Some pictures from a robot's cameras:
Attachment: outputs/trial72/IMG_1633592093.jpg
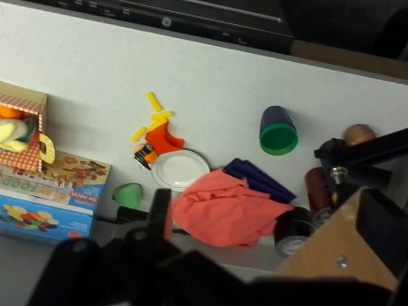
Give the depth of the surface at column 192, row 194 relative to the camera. The surface at column 192, row 194 sits 0.945 meters from the camera.
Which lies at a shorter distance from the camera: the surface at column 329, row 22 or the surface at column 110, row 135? Checking the surface at column 329, row 22 against the surface at column 110, row 135, the one with less depth is the surface at column 110, row 135.
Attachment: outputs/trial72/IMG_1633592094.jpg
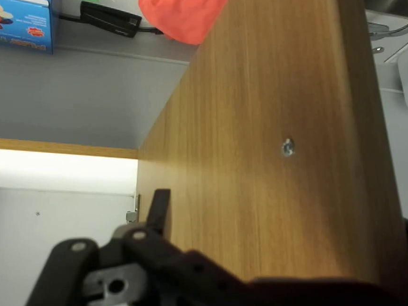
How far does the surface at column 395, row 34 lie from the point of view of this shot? The distance between the lens and the surface at column 395, row 34 is 0.976 meters.
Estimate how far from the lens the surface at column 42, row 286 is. The distance between the lens and the surface at column 42, row 286 is 0.090 meters.
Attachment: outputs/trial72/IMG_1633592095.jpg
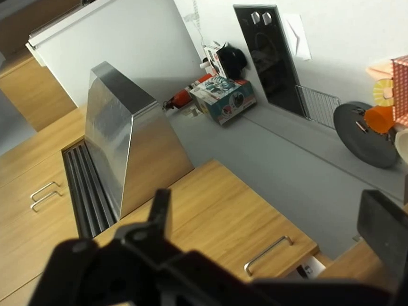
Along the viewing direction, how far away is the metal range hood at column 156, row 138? The range from the camera to the metal range hood at column 156, row 138 is 0.944 meters.
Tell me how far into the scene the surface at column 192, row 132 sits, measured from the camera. The estimated depth of the surface at column 192, row 132 from the camera is 1.995 meters.
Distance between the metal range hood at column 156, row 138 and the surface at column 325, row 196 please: As the crow flies, the metal range hood at column 156, row 138 to the surface at column 325, row 196 is 0.640 meters.
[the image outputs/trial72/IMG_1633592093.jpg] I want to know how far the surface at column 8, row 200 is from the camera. Looking through the camera, the surface at column 8, row 200 is about 0.772 meters away.
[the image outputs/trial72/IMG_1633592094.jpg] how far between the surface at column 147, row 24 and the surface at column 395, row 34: Between the surface at column 147, row 24 and the surface at column 395, row 34, the distance is 0.697 meters.
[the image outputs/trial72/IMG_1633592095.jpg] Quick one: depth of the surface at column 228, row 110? Measured from the camera, the surface at column 228, row 110 is 1.830 meters away.
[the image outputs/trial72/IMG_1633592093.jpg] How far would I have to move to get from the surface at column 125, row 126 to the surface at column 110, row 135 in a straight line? The distance of the surface at column 125, row 126 from the surface at column 110, row 135 is about 0.055 meters.
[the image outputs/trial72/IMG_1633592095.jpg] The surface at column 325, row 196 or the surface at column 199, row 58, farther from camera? Between the surface at column 325, row 196 and the surface at column 199, row 58, the more distant from the lens is the surface at column 199, row 58.
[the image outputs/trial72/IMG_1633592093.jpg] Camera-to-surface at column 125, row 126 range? From the lens, the surface at column 125, row 126 is about 0.831 meters away.
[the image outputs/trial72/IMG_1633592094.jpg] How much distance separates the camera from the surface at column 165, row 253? The estimated depth of the surface at column 165, row 253 from the camera is 0.104 meters.
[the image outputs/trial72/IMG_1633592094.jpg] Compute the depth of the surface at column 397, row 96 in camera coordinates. Measured from the camera, the surface at column 397, row 96 is 1.139 meters away.
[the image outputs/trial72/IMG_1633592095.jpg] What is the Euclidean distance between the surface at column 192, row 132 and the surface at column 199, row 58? The straight-line distance between the surface at column 192, row 132 and the surface at column 199, row 58 is 0.544 meters.
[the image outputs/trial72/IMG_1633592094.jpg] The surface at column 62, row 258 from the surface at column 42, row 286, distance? Taking depth into account, the surface at column 62, row 258 and the surface at column 42, row 286 are 0.012 meters apart.
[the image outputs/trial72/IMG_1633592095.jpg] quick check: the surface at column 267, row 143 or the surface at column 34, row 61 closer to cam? Comparing how far the surface at column 267, row 143 and the surface at column 34, row 61 are from the camera, the nearer is the surface at column 267, row 143.
